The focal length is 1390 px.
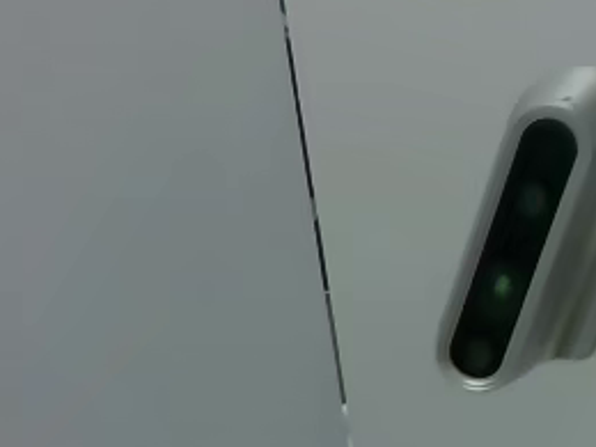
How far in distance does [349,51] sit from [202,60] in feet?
0.409

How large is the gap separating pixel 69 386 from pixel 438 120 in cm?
33.2

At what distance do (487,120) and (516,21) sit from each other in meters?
0.065

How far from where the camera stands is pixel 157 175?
793 mm

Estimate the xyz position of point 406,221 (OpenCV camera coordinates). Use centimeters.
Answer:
(7.1, -0.2, 91.4)

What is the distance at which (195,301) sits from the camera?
0.803m

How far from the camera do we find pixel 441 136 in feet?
2.984

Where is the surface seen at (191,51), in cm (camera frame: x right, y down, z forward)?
(-6.4, -10.3, 84.6)

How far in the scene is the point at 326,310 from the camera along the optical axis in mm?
925

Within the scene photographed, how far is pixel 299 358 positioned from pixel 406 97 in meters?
0.186

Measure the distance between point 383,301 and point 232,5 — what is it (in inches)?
8.45

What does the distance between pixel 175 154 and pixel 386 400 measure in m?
0.225

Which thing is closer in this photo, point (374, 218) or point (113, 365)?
point (113, 365)

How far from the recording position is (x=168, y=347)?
2.530 feet

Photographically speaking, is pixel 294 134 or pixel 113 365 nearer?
pixel 113 365

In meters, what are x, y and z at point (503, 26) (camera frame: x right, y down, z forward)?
(0.131, -0.126, 0.899)

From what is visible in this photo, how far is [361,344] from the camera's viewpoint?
0.920 m

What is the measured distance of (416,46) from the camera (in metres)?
0.920

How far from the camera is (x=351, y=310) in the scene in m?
0.924

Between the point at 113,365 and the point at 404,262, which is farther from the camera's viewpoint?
the point at 404,262

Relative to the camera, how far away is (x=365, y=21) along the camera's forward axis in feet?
3.064
